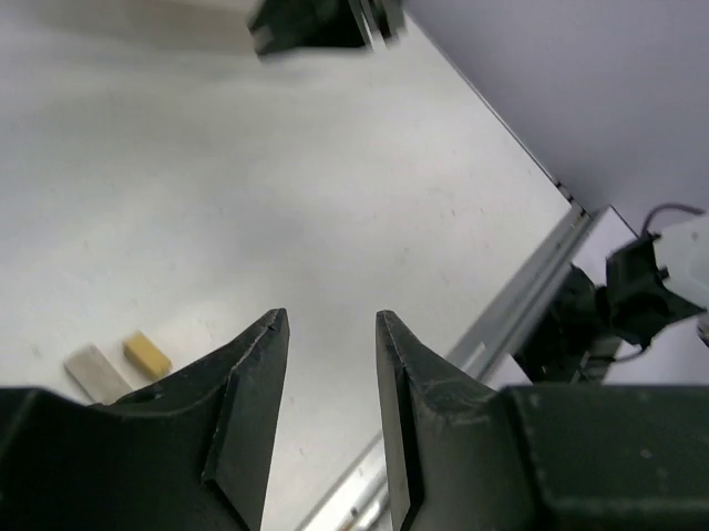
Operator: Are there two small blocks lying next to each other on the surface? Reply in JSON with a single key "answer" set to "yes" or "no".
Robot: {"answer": "yes"}
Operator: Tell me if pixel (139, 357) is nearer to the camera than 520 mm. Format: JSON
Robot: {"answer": true}
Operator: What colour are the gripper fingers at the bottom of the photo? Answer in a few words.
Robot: Dark grey or black
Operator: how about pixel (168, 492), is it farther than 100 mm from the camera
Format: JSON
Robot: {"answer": false}
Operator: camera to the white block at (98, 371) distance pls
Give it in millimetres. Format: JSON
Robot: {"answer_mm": 278}
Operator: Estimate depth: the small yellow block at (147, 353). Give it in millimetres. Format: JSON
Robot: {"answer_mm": 287}
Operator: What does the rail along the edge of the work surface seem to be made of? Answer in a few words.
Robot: Metal, perhaps aluminium
